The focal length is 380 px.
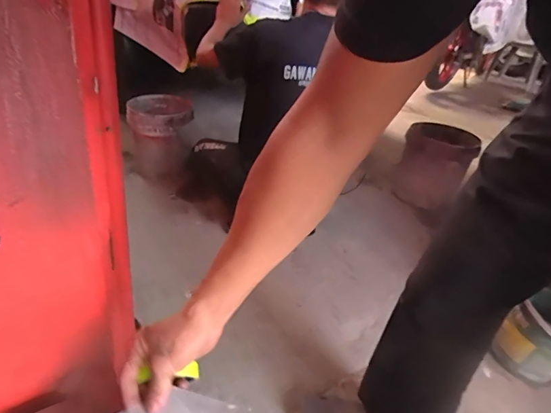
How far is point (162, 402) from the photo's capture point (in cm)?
42.4

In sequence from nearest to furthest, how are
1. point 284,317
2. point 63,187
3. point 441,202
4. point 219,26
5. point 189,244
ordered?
1. point 63,187
2. point 284,317
3. point 219,26
4. point 189,244
5. point 441,202

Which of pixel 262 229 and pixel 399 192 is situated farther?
pixel 399 192

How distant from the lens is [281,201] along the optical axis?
1.298ft

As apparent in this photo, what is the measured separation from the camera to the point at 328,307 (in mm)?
1180

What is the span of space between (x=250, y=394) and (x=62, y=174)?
0.748m

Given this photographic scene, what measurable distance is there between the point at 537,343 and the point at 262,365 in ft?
2.258

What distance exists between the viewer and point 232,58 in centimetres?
104.8

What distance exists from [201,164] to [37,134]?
133.1cm

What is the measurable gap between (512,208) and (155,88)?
6.132 ft

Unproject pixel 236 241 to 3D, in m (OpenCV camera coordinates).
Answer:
(-0.043, 0.038, 0.411)

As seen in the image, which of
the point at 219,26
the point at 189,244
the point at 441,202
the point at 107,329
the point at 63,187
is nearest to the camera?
the point at 63,187

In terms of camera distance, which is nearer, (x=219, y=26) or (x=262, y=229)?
(x=262, y=229)

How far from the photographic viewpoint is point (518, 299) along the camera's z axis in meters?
0.614

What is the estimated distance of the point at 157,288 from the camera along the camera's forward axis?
1.362 m

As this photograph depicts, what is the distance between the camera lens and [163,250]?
140.0 centimetres

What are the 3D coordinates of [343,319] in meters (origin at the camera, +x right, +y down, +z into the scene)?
(0.201, 0.338, 1.173)

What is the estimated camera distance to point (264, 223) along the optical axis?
0.405 meters

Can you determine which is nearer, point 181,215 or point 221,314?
point 221,314

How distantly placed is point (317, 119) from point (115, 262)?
0.408m

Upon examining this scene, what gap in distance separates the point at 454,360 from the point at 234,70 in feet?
2.774

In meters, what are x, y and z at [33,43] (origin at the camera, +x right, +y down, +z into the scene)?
(-0.211, -0.143, 0.318)

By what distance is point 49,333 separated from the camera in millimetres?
460
